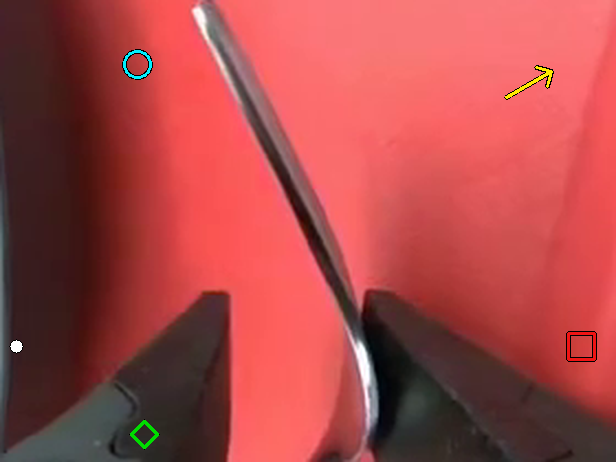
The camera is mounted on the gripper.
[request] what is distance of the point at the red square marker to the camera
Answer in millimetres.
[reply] 92 mm.
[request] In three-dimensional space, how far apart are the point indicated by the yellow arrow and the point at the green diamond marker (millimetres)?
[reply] 67 mm.
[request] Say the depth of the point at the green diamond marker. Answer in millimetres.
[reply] 63 mm.
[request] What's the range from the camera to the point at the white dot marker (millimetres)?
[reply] 128 mm.
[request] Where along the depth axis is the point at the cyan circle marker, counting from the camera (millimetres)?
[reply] 146 mm.
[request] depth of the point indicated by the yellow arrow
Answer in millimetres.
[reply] 94 mm.
